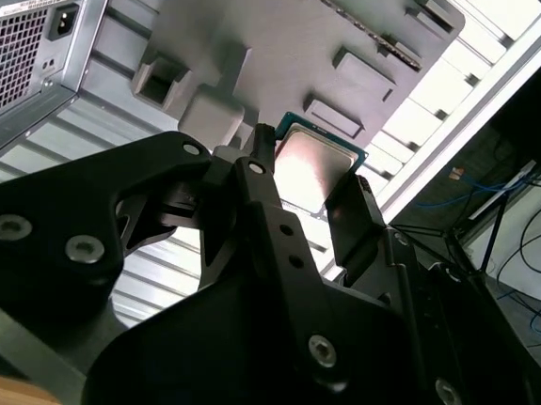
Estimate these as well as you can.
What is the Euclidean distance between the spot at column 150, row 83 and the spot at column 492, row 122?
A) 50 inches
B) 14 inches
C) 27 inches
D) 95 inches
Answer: A)
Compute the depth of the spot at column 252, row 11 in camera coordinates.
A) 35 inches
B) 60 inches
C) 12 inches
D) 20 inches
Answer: C)
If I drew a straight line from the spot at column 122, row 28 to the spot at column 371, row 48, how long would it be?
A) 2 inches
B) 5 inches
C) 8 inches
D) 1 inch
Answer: C)
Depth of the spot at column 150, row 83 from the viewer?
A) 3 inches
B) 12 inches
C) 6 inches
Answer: B)
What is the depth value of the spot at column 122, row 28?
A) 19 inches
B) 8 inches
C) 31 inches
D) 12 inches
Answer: D)
